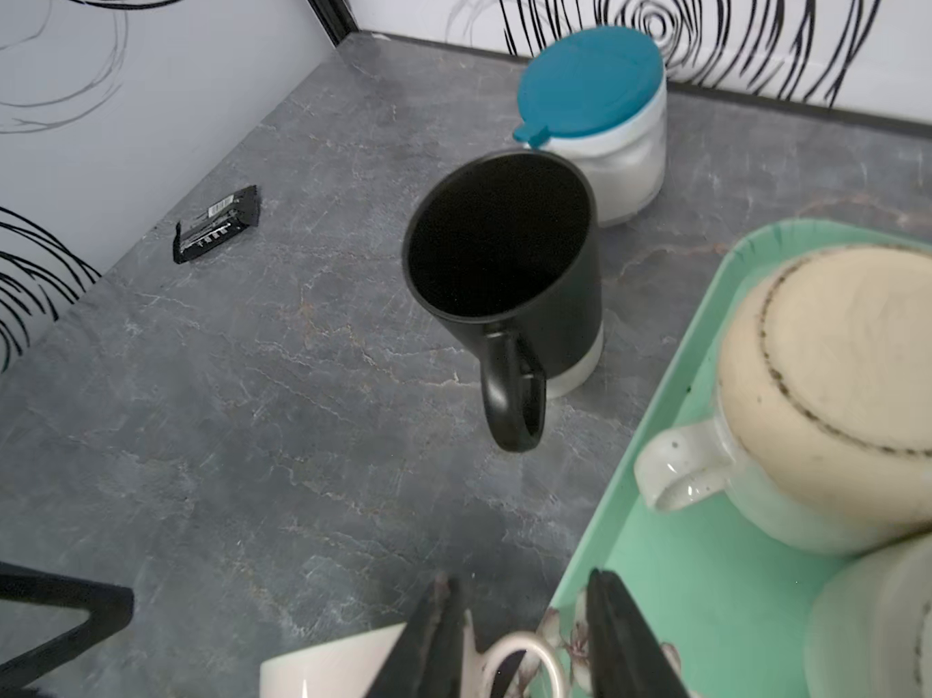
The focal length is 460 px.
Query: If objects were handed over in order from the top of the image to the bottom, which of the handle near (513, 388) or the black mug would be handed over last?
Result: the handle
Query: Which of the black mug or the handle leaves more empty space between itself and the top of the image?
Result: the handle
